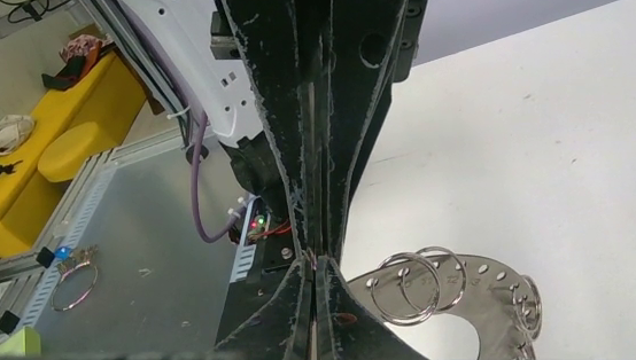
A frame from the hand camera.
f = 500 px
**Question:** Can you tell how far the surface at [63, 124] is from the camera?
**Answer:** 2673 millimetres

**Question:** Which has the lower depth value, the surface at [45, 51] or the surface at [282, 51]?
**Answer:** The surface at [282, 51]

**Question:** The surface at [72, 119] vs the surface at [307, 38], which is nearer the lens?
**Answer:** The surface at [307, 38]

